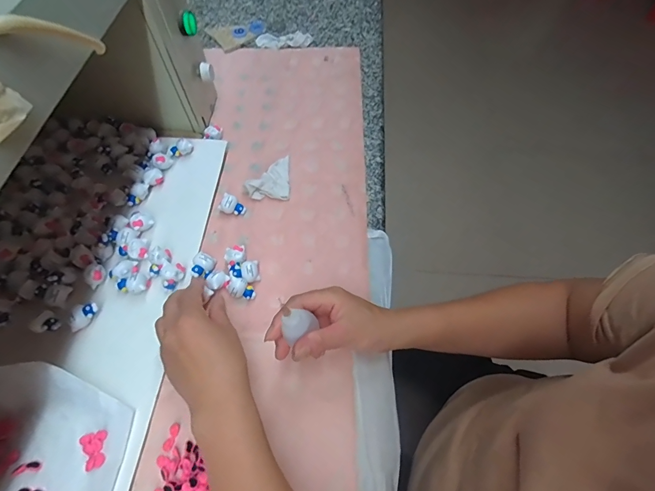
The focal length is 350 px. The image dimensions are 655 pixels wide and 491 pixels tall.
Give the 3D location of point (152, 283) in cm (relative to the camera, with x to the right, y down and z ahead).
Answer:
(-21.1, 4.6, 42.5)

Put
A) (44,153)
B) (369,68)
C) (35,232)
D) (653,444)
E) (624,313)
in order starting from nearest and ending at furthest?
(653,444) → (624,313) → (35,232) → (44,153) → (369,68)

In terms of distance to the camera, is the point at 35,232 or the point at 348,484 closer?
the point at 348,484

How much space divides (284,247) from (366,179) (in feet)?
0.533

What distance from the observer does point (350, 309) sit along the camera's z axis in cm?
34.2

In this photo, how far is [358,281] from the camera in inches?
16.98

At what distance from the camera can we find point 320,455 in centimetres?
34.5

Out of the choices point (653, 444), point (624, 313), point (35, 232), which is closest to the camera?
point (653, 444)

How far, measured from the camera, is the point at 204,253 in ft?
1.431

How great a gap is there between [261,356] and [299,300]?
101mm

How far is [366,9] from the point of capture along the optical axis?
0.776m

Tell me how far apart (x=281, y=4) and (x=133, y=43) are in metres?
0.425

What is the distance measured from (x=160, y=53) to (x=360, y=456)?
524mm

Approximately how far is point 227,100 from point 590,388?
2.061ft

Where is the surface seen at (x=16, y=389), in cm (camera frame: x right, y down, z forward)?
(-30.0, 13.9, 34.0)

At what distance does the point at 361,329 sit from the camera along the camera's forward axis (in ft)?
1.123

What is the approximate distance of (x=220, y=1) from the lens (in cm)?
81.3

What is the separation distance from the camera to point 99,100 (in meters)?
0.543

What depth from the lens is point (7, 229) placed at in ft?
1.469

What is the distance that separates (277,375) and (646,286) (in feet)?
1.101

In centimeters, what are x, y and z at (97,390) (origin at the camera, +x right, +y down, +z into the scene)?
(-22.9, 14.5, 35.0)

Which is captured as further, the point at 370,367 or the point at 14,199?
the point at 14,199

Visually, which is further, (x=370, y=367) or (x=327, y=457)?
(x=370, y=367)
